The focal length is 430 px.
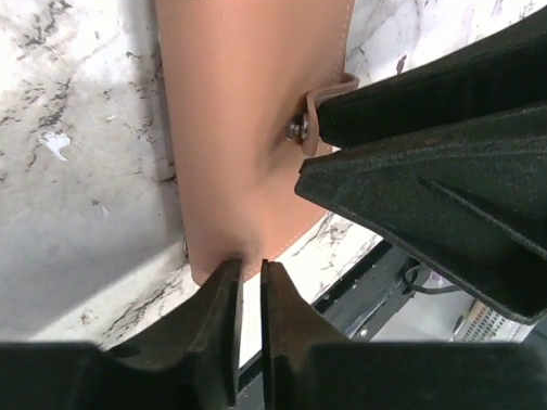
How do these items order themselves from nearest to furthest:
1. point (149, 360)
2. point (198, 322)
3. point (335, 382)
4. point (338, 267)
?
point (335, 382)
point (149, 360)
point (198, 322)
point (338, 267)

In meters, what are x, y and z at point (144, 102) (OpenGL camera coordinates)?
(-0.036, 0.029, -0.121)

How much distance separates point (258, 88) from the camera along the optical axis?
120 mm

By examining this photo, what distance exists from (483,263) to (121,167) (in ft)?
0.367

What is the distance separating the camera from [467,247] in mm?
126

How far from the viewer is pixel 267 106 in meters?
0.127

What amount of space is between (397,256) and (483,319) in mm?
636

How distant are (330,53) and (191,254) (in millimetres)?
85

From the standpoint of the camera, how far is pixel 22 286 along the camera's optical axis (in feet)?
0.390

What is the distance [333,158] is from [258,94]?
28mm

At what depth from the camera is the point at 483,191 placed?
11.2 cm

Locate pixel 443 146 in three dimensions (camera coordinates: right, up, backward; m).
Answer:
(0.042, 0.014, -0.106)

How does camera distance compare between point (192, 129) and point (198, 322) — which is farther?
point (192, 129)

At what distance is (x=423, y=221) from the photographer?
12.4 centimetres

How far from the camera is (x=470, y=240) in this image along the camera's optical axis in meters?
0.124

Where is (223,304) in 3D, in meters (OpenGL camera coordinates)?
(-0.012, -0.024, -0.103)

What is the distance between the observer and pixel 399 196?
0.120m

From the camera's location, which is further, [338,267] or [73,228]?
[338,267]

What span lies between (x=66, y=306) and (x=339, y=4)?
5.07 inches

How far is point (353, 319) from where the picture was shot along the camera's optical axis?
0.356 metres

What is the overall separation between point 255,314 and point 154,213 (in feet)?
0.347

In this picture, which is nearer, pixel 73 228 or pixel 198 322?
pixel 198 322

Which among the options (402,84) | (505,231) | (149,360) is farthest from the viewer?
(402,84)
